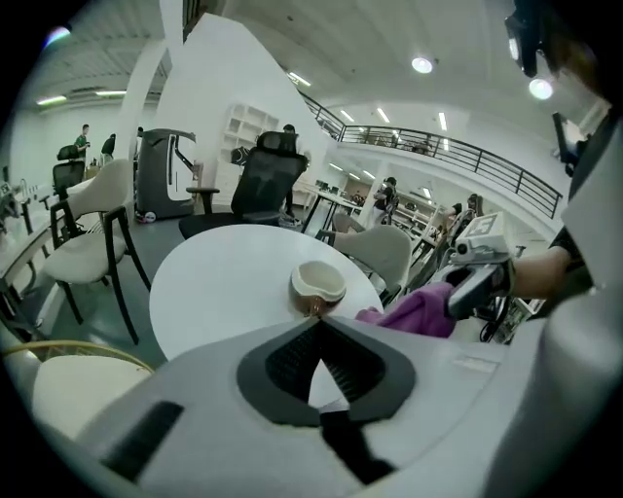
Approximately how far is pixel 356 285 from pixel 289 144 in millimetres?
1047

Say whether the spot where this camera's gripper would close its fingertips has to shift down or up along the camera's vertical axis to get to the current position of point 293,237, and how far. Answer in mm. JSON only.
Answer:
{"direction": "up", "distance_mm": 85}

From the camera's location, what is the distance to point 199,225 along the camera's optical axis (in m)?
0.773

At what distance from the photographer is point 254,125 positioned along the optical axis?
222.8 cm

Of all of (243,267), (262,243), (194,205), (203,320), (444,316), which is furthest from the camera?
(194,205)

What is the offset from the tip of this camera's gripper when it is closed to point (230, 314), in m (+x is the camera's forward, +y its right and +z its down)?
(0.098, -0.153, 0.059)

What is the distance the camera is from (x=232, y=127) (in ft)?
6.637

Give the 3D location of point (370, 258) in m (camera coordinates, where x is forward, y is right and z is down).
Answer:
(0.840, 0.305, 0.068)

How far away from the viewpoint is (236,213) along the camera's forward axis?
107.5 centimetres

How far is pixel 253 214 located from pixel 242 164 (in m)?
2.288

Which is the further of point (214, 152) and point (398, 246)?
point (214, 152)

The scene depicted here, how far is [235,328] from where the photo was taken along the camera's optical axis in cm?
19.0

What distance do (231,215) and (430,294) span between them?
1.234 metres

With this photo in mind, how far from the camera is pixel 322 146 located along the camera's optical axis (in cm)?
369.5

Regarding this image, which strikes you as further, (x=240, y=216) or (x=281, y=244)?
(x=240, y=216)

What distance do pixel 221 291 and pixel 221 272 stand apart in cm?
5.0

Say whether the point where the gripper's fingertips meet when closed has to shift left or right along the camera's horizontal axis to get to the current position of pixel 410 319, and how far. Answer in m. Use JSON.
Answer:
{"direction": "right", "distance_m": 0.094}

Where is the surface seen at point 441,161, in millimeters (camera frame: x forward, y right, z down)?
(2870, 3214, -2229)

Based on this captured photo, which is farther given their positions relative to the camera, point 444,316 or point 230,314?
point 230,314

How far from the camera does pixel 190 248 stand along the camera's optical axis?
0.937 ft

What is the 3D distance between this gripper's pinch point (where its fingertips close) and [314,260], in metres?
0.335

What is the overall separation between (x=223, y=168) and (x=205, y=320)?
280.9 centimetres

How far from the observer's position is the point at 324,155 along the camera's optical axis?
392.2 centimetres

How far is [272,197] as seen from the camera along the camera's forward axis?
99.3 centimetres

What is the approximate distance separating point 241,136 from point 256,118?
469 mm

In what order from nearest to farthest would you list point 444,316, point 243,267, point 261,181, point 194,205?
point 444,316 → point 243,267 → point 261,181 → point 194,205

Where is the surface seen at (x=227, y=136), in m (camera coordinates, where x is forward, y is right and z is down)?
(2.057, -1.665, -2.011)
